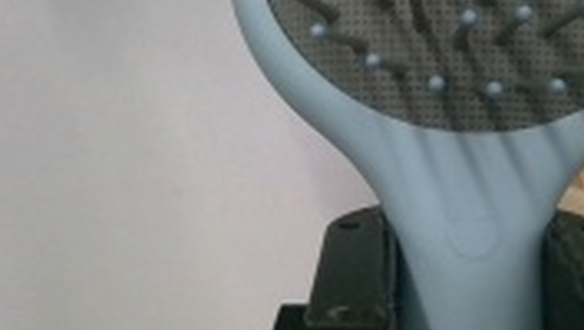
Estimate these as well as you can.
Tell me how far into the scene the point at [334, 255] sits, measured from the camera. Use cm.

Roughly 8.7 cm.

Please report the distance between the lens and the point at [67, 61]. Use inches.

Roughly 13.6 in.

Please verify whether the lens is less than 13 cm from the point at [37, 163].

No.

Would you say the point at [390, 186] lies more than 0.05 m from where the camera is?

Yes.

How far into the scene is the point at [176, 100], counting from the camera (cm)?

Roughly 33.9 cm.

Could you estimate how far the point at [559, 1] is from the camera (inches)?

Roughly 3.5 in.

